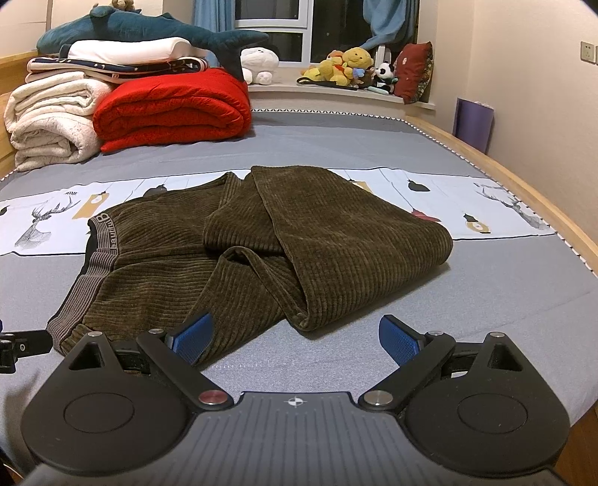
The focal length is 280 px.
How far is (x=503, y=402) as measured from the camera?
0.136ft

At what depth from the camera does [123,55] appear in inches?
27.42

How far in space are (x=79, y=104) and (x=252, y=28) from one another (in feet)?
5.232

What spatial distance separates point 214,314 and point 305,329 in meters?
0.097

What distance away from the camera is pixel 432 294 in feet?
1.119

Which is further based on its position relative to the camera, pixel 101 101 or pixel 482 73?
pixel 482 73

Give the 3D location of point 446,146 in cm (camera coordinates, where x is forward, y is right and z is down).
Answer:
(100.9, 63.9, -43.8)

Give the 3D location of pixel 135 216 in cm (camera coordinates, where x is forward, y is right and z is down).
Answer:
(41.9, -27.3, -5.6)

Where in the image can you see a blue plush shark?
(149, 29)

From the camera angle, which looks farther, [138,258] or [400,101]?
[400,101]

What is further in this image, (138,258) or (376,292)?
(138,258)

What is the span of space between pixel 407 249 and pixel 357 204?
12.7 cm

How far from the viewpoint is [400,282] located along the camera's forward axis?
32.0 cm

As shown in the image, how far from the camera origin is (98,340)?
68 mm

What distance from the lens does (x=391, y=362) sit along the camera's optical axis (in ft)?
0.858

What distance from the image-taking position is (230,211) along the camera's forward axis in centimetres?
41.8

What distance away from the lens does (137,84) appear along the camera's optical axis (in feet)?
2.363

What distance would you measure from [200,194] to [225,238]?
0.224m
